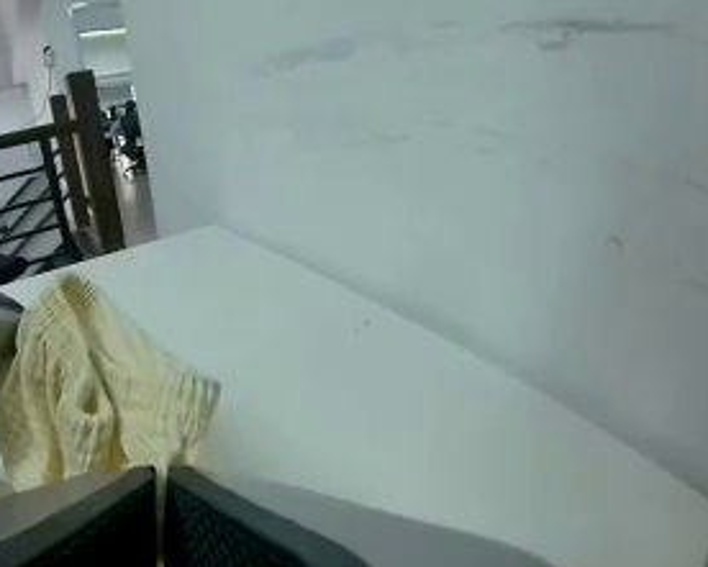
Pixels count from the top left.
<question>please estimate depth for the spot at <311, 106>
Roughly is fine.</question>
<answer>48 cm from the camera.</answer>
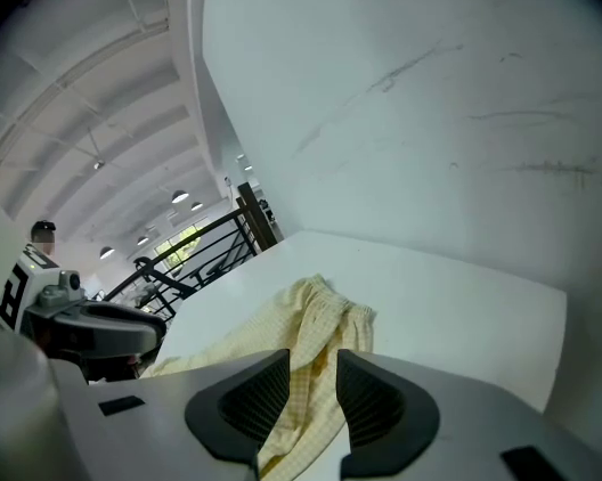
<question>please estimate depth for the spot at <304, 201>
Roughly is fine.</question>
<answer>64 cm from the camera.</answer>
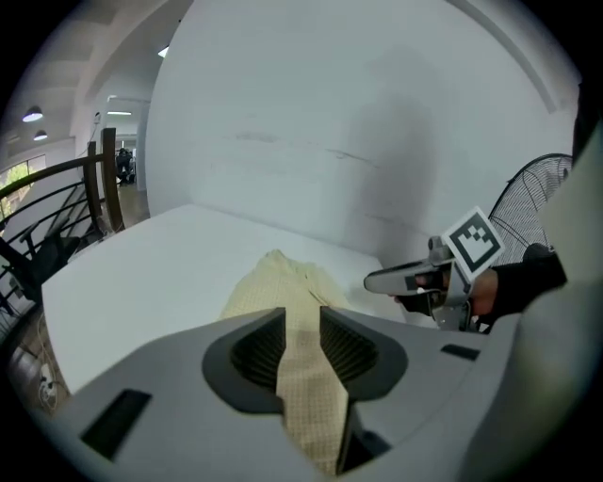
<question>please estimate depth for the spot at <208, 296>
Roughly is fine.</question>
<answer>22 cm from the camera.</answer>
